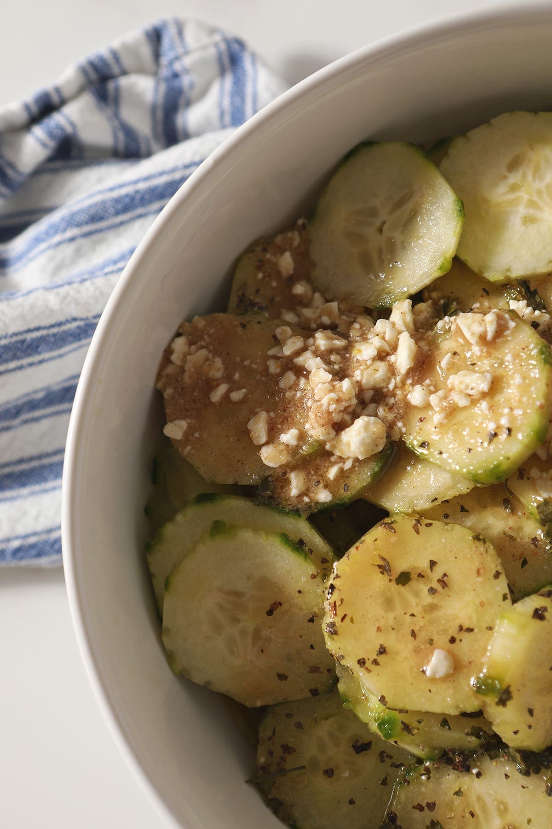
Please tell me the depth of the feta crumb at (x=360, y=439) as seen from the camera. Tell me briefly.
Around 26.1 cm.
Give me the range from the camera to the cucumber slice at (x=416, y=612). Tell me briefly.
Depth: 25.9 cm.
For this image, determine the depth of the spot at pixel (x=252, y=286). Tell me briefly.
Somewhere near 29.3 cm.
